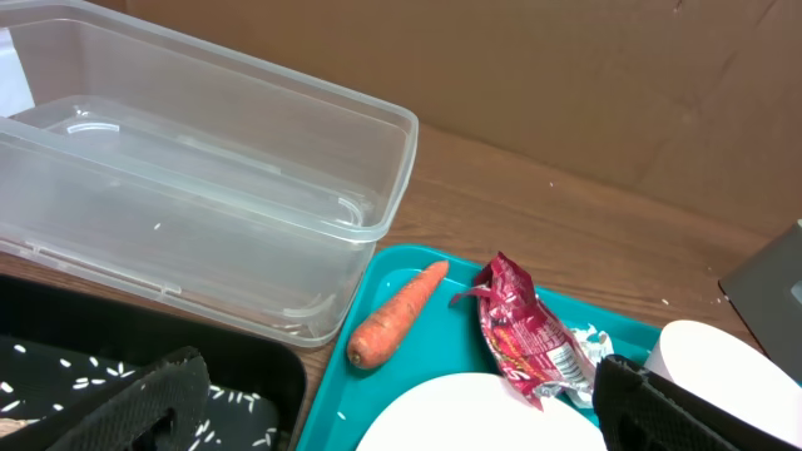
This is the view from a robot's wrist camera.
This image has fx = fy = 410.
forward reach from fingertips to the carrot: 0.125 metres
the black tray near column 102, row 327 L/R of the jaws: Left
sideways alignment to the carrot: Left: 0.014 metres
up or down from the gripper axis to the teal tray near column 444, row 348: Down
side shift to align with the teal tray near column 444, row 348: Right: 0.032 metres
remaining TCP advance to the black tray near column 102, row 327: 0.097 metres
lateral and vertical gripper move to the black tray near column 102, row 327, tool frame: Left: 0.158 metres, down: 0.070 metres
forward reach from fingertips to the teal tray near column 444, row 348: 0.157 metres
